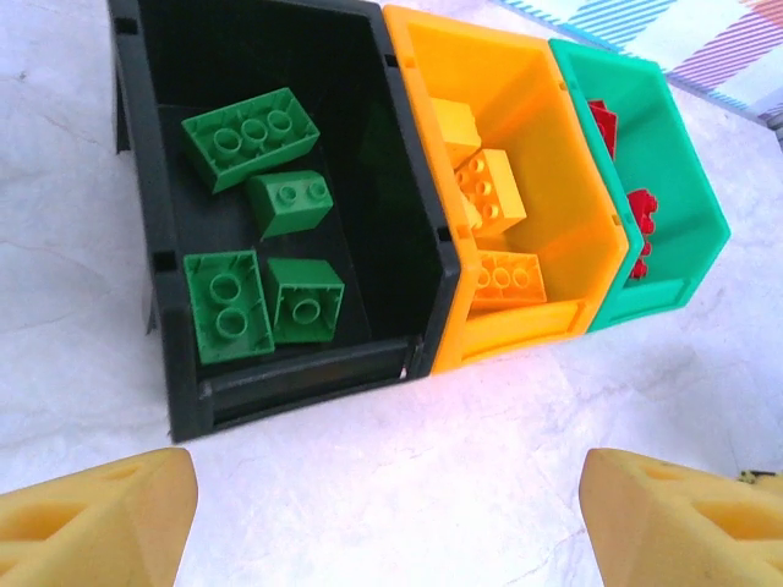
1. In a straight line, how far is the green lego seen at (235, 141) from the fingertips? A rough figure will do. Reply in plain English.
0.20 meters.
2. In a straight line, how far is the orange bin seen at (504, 73) from the fingertips? A rough figure will do. Reply in plain English.
0.28 meters.
3. In a straight line, how far is the yellow lego seen at (485, 177) from the fingertips? A rough figure will do. Reply in plain English.
0.25 meters.
4. In a straight line, how far is the black bin seen at (191, 58) from the fingertips? A rough figure will do. Reply in plain English.
0.22 meters.
